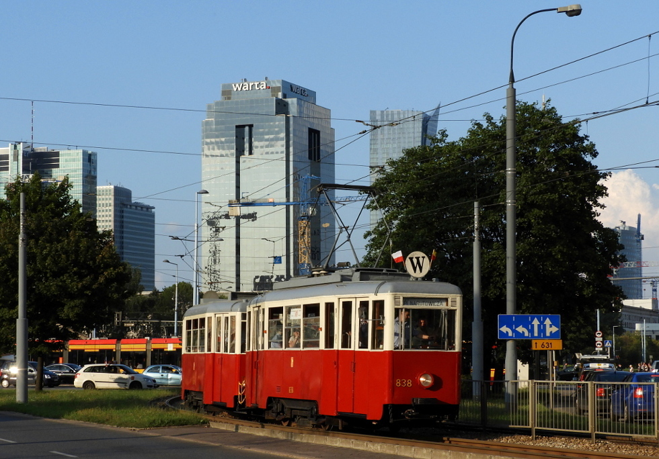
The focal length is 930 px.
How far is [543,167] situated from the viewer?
34281 mm

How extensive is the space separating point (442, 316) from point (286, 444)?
11.6 feet

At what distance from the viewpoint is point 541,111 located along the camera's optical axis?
116 feet

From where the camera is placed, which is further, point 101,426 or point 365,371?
point 101,426

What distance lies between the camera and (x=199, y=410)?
2491cm

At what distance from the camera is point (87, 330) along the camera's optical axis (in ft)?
111

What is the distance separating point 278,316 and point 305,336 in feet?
4.26

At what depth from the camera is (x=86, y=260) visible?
3278 cm

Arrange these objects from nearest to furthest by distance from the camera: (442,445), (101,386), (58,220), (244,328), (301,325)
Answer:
(442,445) < (301,325) < (244,328) < (58,220) < (101,386)

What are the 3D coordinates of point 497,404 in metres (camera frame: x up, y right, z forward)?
(-3.49, 3.34, 18.58)

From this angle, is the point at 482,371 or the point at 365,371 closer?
the point at 365,371

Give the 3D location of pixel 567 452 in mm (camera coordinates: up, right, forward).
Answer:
(-3450, 3674, 14422)

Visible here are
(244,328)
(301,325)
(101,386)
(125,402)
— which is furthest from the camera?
(101,386)

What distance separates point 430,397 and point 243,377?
6526 millimetres

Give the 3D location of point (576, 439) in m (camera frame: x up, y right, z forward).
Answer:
(-3.64, 4.29, 16.19)

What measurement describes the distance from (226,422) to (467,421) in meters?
5.16

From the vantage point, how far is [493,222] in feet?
113

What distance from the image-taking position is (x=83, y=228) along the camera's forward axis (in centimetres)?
3416

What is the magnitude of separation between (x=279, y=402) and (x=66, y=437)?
4262 millimetres

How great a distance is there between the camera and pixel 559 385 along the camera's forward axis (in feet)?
55.2

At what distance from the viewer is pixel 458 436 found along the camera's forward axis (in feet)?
58.9

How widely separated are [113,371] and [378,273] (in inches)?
1137
